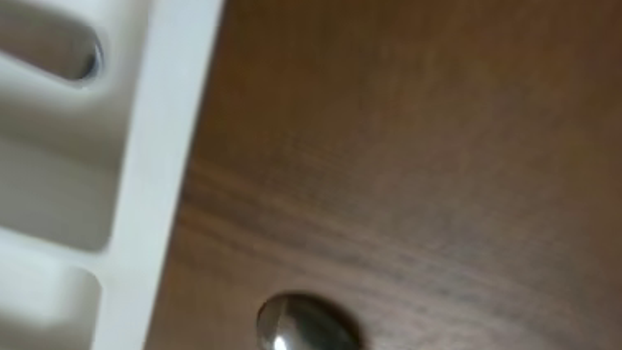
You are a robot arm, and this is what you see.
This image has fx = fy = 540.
Estimate depth: the surface at x=63, y=122. (in mm) Roughly is fine. -> About 201 millimetres
camera to the surface at x=588, y=227 distance pls
(in mm) Roughly is fine. -> About 212 millimetres
what's the real distance the surface at x=588, y=227 to the surface at x=300, y=117
(in mm) Roughly is fine. -> About 116 millimetres
I want to know how far the surface at x=529, y=109 is from the camera. (in mm) Roughly is fine. -> About 199 millimetres
How far is the surface at x=63, y=122 located from the surface at x=529, y=109? (in mm) Roughly is fine. -> About 173 millimetres
Say the depth of the surface at x=117, y=161. (in mm) Roughly is fine. -> About 205 millimetres
Tell me the distance from the viewpoint to the surface at x=300, y=117. (in mm) Roughly is fine. -> About 201 millimetres
how far is it the surface at x=336, y=229 to the surface at x=497, y=15
(in mm) Roughly is fine. -> About 94 millimetres
